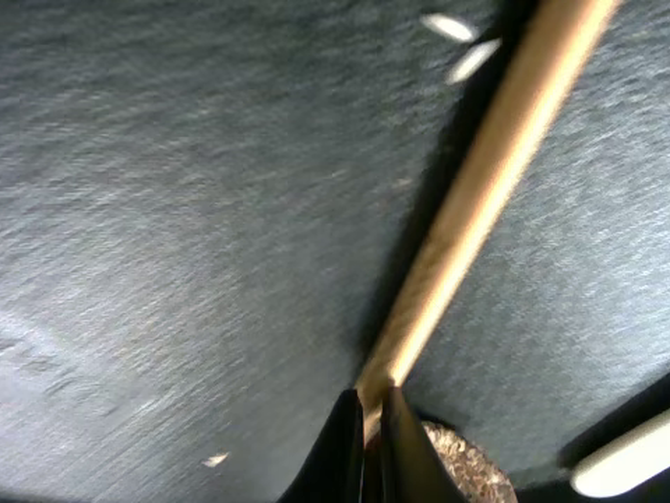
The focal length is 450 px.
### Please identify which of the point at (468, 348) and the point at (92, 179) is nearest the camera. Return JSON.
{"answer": "point at (92, 179)"}

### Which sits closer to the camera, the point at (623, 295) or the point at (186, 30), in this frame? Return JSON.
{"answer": "point at (186, 30)"}

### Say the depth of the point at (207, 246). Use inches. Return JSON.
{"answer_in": 3.2}

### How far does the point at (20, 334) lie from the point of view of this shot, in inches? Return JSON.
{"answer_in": 3.6}

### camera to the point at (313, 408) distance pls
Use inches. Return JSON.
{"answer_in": 4.4}

